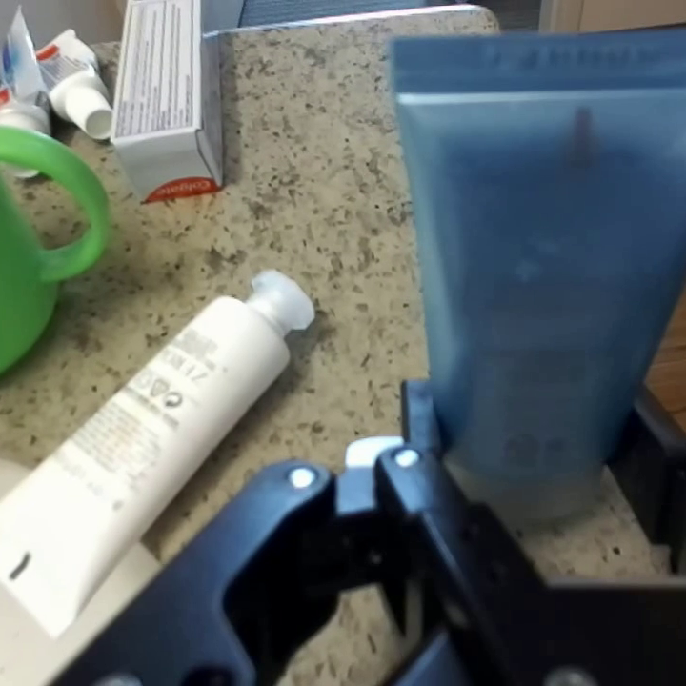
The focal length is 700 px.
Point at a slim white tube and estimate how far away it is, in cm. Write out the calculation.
Pixel: (149, 439)
Edges: (6, 589), (309, 300)
Span in pixels = √((309 − 6)² + (589 − 300)²) = 419 px
Physical span ≈ 11.3 cm
Depth = focal length × physical span ÷ span in pixels = 700 × 11.3 ÷ 419 = 18.9 cm
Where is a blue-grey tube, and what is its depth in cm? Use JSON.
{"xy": [568, 219], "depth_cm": 10.6}
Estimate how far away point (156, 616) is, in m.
0.087
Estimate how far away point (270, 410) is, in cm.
22.0
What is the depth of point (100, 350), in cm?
23.7
